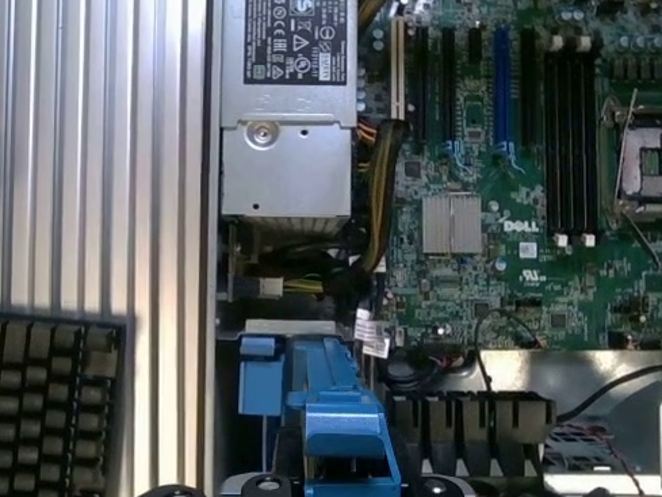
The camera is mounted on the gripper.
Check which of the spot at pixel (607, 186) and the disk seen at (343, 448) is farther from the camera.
the spot at pixel (607, 186)

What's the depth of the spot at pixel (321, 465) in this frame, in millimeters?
110 mm

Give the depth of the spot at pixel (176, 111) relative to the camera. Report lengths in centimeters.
42.8 cm

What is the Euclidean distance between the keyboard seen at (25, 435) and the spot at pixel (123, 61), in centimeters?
30.1 cm

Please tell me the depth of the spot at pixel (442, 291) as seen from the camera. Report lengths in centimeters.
40.9 cm

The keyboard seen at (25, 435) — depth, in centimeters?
37.8 cm

